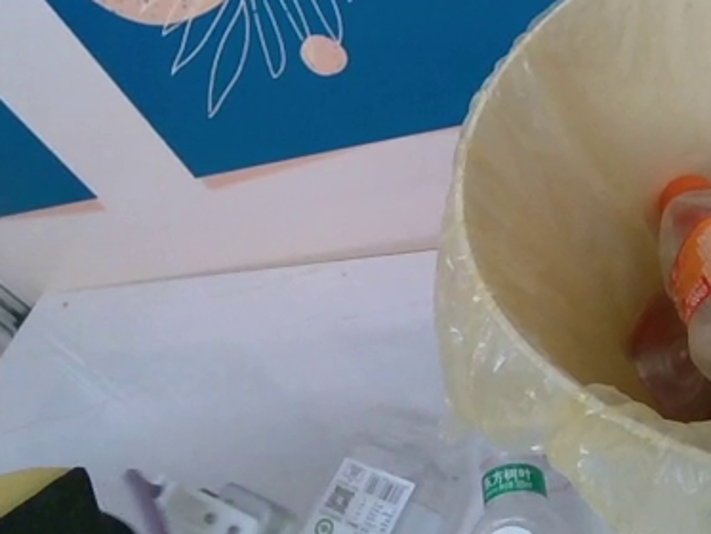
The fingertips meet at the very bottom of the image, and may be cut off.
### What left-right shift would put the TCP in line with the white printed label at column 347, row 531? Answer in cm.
7.0 left

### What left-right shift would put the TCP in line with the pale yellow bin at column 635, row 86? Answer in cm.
8.2 right

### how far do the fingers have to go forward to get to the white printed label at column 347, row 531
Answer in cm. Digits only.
27.0

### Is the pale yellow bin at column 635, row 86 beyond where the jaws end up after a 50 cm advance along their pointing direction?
No

